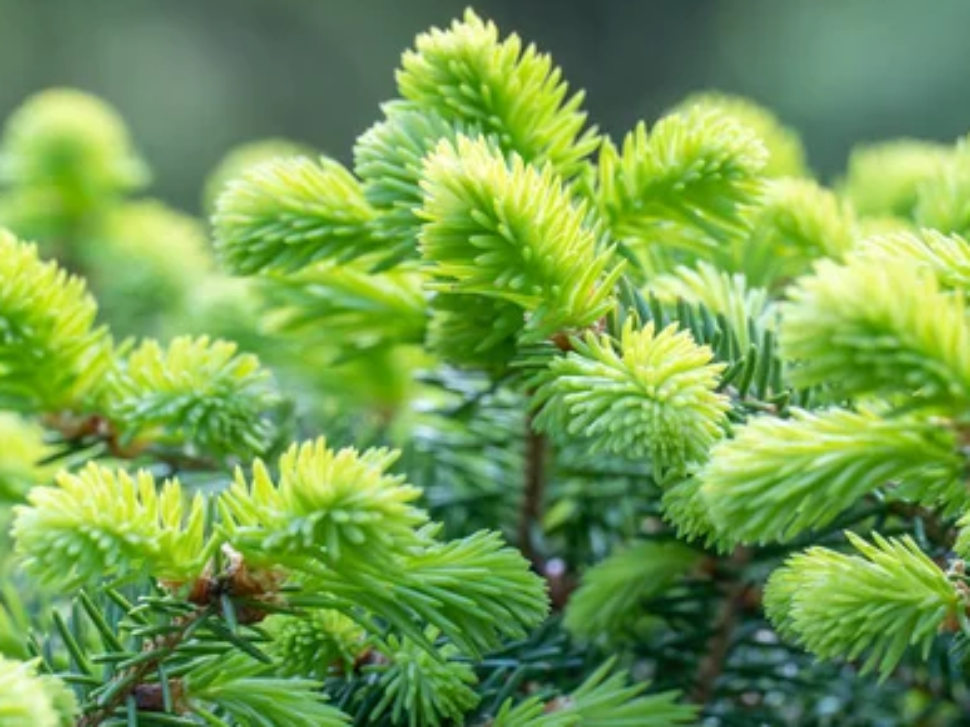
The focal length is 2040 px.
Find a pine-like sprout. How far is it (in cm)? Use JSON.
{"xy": [820, 470], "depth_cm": 25.2}
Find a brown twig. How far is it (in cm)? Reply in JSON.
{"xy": [532, 497], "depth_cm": 35.5}
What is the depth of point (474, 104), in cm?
31.1
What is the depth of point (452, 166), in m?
0.277
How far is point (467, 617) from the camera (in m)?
0.275
